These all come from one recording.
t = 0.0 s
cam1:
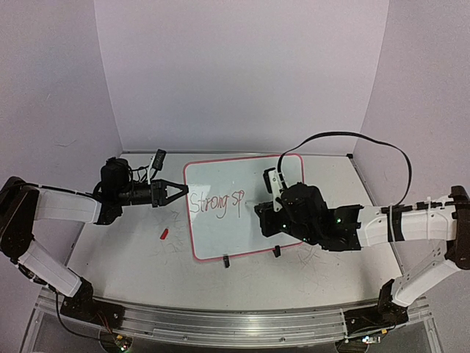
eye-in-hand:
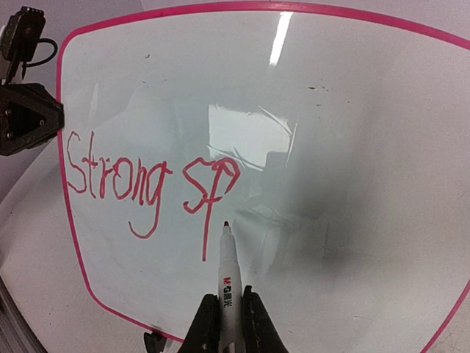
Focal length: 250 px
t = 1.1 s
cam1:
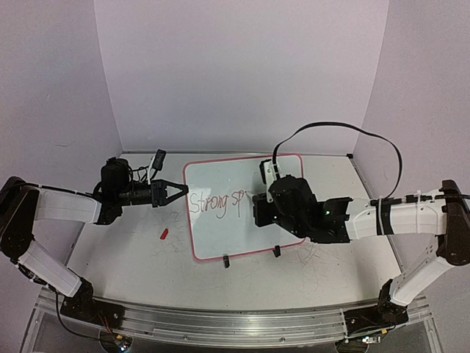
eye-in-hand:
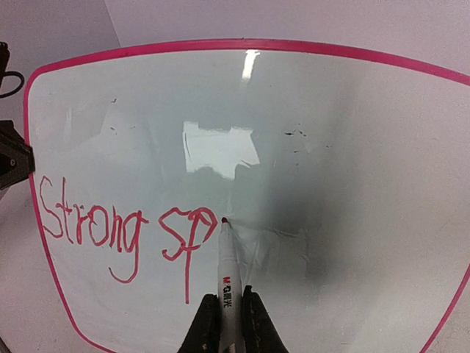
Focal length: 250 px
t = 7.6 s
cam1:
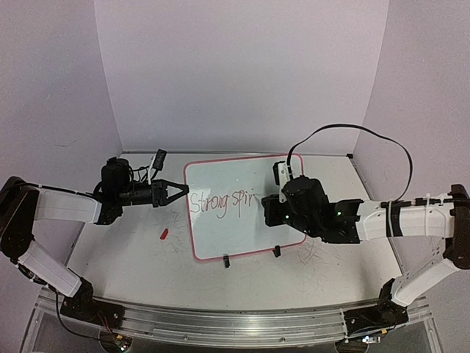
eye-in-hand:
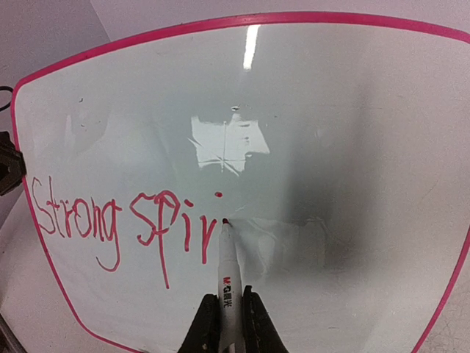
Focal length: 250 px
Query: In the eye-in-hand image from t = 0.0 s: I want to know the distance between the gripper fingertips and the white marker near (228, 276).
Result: 0.012 m.
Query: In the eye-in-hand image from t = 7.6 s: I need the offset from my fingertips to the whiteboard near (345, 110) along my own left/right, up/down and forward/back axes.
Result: 0.056 m right, then 0.066 m up, then 0.056 m forward.
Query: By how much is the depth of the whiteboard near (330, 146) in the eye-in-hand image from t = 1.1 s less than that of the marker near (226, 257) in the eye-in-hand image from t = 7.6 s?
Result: 0.024 m.
